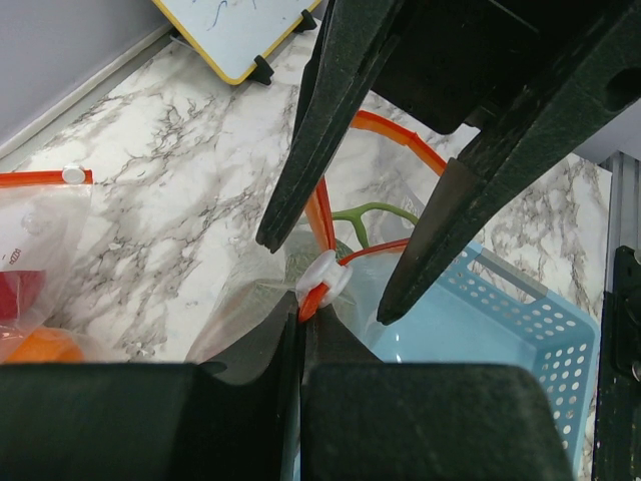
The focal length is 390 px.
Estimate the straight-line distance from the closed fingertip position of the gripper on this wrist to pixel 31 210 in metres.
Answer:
0.25

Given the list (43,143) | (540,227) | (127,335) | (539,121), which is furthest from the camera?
(540,227)

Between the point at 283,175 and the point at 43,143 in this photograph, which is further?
the point at 43,143

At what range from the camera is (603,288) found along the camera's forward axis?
53.8 cm

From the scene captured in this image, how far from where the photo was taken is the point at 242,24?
1.761 ft

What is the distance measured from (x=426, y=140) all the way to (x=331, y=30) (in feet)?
1.74

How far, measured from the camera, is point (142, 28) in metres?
0.55

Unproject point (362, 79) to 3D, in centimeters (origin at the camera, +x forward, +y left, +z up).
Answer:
(9.6, -0.9, 4.1)

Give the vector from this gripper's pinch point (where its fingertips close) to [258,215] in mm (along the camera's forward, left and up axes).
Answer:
(317, 70, 54)

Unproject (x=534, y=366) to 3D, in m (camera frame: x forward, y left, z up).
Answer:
(0.451, -0.244, -0.140)

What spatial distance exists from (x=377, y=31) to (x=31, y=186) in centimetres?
31.3

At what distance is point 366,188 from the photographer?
522mm

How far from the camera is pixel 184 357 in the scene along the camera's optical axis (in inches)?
14.78

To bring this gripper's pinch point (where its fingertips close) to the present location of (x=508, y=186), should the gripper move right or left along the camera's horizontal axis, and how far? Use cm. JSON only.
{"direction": "right", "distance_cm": 5.3}

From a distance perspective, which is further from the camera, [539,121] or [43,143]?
[43,143]

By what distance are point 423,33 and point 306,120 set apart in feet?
0.18

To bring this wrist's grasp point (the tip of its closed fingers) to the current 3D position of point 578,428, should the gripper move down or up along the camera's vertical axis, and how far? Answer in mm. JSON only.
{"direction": "down", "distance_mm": 145}

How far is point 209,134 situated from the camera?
50.5cm

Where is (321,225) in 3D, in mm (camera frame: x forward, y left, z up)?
(136, 1, 7)

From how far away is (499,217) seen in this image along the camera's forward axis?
55.2 cm

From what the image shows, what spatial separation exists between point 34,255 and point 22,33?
0.933 feet

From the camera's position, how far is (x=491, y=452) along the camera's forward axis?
0.03 meters

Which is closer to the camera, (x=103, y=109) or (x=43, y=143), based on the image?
(x=43, y=143)

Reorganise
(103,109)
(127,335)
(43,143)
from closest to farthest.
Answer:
1. (127,335)
2. (43,143)
3. (103,109)

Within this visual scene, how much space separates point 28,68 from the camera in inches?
17.05

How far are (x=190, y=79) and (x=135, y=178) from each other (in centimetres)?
18.0

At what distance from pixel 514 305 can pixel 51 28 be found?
23.71 inches
